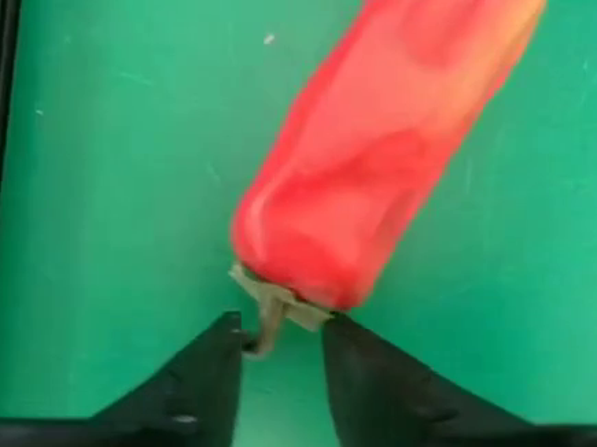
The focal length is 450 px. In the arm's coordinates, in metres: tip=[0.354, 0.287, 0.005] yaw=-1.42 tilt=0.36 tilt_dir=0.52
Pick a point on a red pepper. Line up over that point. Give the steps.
Red pepper: at (386, 109)
Going straight down, the gripper lands at: (286, 328)
Error right in the picture ≈ 0.021 m
Error up in the picture ≈ 0.047 m
Picture right, in the arm's axes = (cos(yaw), sin(yaw)) = (cos(-1.42), sin(-1.42)) = (0.150, -0.989)
Picture up, in the arm's axes = (-sin(yaw), cos(yaw)) = (0.989, 0.150)
Move = error right * picture right + error up * picture up = 0.021 * (0.150, -0.989) + 0.047 * (0.989, 0.150) = (0.050, -0.014) m
Target = tip + move = (0.354, 0.287) + (0.050, -0.014) = (0.404, 0.273) m
Length of the move = sqrt(0.050^2 + (-0.014)^2) = 0.052 m
Lined up to begin with (within 0.02 m)? 0.052 >= 0.02, so no
